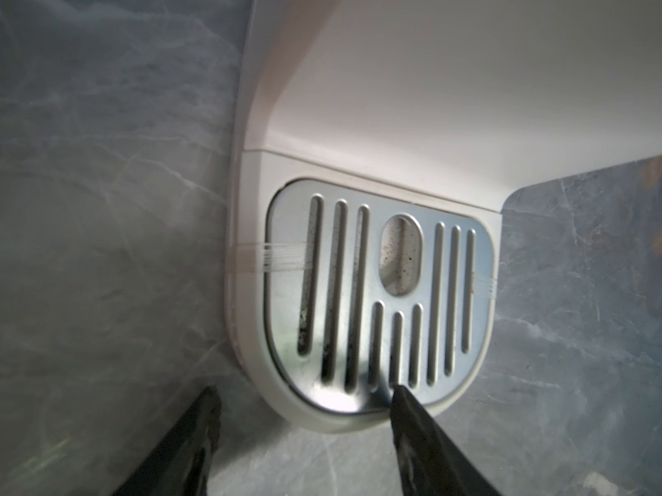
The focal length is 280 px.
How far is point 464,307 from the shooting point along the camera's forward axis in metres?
0.117

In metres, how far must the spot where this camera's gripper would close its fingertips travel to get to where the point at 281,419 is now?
0.021

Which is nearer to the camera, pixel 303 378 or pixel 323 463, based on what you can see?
pixel 303 378

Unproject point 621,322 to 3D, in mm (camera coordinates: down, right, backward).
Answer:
(55, 229, -243)

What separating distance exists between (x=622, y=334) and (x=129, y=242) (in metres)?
0.342

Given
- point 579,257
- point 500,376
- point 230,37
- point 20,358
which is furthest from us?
point 579,257

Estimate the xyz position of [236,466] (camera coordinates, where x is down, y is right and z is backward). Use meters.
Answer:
(0.074, -0.035, -0.099)

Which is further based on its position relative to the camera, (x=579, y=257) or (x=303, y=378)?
(x=579, y=257)

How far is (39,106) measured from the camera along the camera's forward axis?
0.242 feet

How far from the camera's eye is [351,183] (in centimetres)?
9.1

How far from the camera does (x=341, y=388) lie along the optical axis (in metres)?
0.088

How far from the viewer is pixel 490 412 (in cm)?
16.6

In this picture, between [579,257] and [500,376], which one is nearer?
[500,376]

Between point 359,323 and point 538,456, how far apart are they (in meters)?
0.181

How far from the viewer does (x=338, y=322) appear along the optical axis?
0.290 feet

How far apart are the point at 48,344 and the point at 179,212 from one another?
2.02 inches

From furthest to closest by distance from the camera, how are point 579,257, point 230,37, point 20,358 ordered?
point 579,257
point 230,37
point 20,358

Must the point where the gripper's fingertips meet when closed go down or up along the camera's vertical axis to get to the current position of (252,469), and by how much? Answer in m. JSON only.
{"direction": "down", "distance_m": 0.028}

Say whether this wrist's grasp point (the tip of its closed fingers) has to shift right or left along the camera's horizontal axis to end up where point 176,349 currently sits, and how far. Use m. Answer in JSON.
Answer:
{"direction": "left", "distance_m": 0.044}

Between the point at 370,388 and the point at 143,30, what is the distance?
13.6cm

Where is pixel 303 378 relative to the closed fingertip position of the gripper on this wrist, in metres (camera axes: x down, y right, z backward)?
(-0.013, 0.000, 0.013)

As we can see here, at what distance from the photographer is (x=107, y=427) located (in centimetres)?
8.1

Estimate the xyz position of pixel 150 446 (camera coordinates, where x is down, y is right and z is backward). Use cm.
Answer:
(6.0, -5.9, -8.6)

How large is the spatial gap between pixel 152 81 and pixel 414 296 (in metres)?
0.115

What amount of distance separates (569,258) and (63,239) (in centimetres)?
27.9

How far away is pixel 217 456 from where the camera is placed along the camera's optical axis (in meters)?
0.096

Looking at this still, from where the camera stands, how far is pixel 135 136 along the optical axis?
0.280 ft
